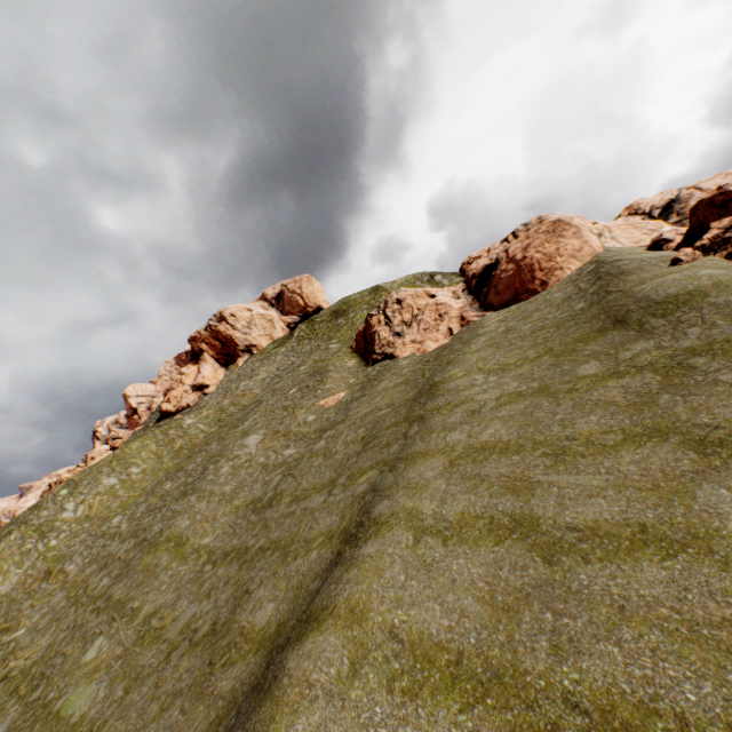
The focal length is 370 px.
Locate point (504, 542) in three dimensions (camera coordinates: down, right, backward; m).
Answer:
(3.99, 3.14, -8.27)

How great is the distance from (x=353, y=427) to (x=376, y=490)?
864 cm

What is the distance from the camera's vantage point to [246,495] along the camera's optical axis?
70.9ft

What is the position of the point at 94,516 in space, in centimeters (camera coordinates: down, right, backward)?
(1151, -2079, -2802)

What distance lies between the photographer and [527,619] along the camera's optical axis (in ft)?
21.6

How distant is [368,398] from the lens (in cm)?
2520

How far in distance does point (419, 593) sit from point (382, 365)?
82.6ft

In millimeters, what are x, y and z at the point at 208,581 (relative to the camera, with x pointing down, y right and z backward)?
(8900, -6492, -15109)

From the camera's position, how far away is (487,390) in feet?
51.2

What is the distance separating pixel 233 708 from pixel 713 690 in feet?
28.3

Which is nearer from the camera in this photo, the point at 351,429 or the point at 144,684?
the point at 144,684

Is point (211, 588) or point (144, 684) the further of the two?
point (211, 588)

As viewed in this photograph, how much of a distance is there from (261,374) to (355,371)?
64.9 ft

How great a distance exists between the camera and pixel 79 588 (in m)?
20.7

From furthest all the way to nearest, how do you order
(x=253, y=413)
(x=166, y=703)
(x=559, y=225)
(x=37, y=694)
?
(x=253, y=413)
(x=559, y=225)
(x=37, y=694)
(x=166, y=703)

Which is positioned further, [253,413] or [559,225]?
[253,413]

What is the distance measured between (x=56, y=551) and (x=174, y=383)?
42.4 m

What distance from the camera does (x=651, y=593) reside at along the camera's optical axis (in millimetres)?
6062

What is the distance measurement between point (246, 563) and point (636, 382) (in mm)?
15292

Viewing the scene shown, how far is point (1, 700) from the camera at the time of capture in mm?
14969

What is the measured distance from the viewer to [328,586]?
374 inches

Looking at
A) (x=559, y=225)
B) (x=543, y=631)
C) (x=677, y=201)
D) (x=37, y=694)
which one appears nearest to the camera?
(x=543, y=631)

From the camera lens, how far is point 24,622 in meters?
19.8
